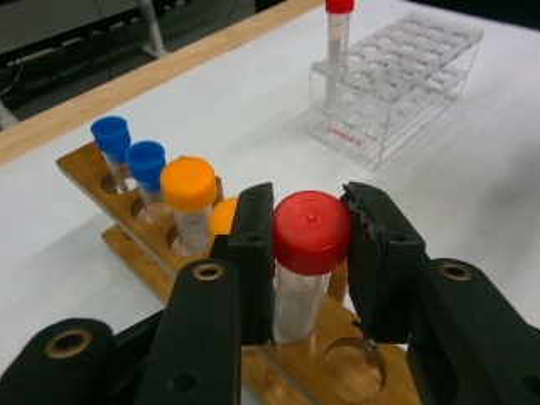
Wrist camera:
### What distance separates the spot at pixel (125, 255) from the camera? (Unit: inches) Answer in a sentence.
Measured from the camera, the spot at pixel (125, 255) is 9.9 in away.

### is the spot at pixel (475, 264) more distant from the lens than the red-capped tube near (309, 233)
yes

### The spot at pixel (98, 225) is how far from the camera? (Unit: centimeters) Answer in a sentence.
The spot at pixel (98, 225) has a depth from the camera of 29.3 cm.

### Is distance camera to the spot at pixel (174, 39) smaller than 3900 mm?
yes

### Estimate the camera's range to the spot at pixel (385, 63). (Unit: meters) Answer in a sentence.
In camera coordinates, the spot at pixel (385, 63) has a depth of 0.309 m.

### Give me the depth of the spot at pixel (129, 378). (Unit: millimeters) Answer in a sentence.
The depth of the spot at pixel (129, 378) is 63 mm.

